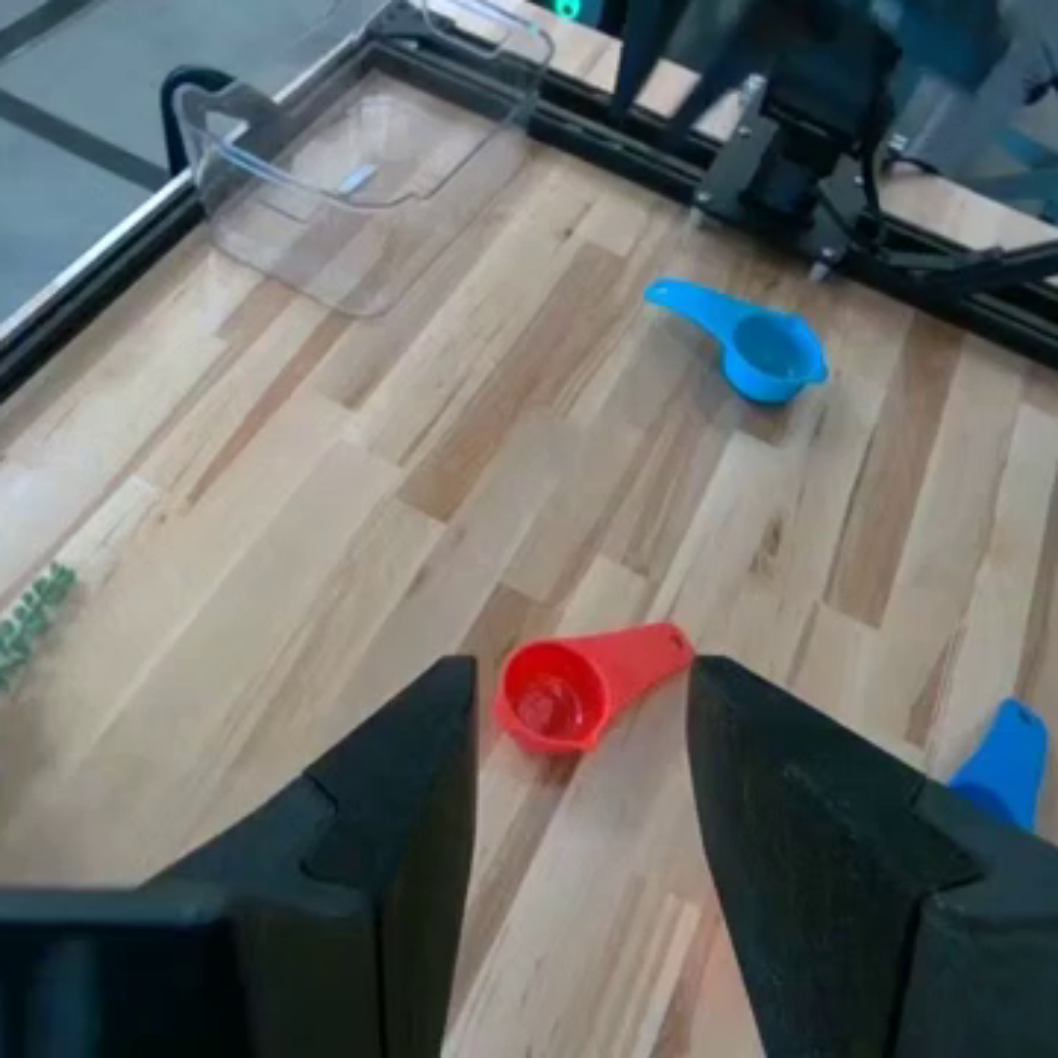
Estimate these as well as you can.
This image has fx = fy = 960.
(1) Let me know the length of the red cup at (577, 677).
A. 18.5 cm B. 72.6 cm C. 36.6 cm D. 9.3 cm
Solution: D.
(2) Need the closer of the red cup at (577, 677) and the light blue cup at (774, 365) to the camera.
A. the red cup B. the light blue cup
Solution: A.
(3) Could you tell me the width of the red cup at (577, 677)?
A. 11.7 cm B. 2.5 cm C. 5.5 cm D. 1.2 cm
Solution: C.
